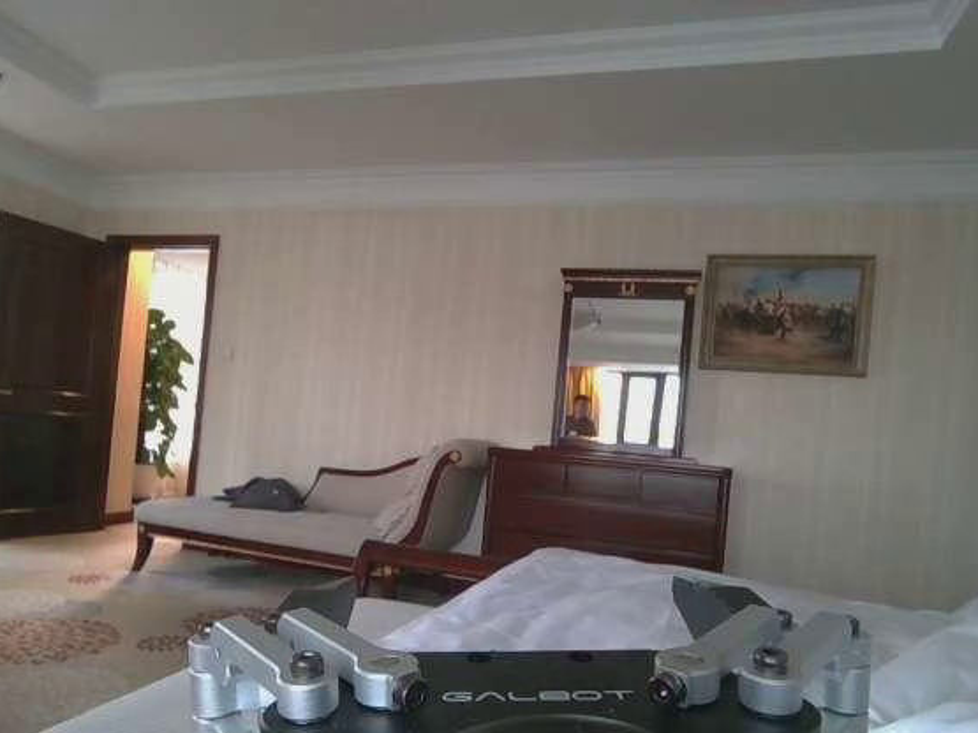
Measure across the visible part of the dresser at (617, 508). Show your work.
True size ≈ 108.2 cm
Endpoints: (489, 501), (726, 514)
Size in the image = √((726 − 489)² + (514 − 501)²) = 237 px
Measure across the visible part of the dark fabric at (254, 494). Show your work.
True size ≈ 43.7 cm
Endpoints: (224, 494), (298, 494)
Size in the image = 298 − 224 = 74 px
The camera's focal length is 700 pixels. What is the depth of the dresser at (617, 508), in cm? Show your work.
Distance = focal length × true size / size in the image = 700 × 108.2 / 237 = 319.6 cm
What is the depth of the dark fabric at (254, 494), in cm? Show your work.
Distance = focal length × true size / size in the image = 700 × 43.7 / 74 = 413.4 cm
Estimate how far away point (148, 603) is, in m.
3.077
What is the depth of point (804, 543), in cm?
333.1
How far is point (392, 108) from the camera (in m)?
3.230
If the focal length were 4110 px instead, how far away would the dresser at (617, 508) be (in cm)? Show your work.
Distance = focal length × true size / size in the image = 4110 × 108.2 / 237 = 1876.4 cm
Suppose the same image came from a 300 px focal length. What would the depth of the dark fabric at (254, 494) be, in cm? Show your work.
Distance = focal length × true size / size in the image = 300 × 43.7 / 74 = 177.2 cm
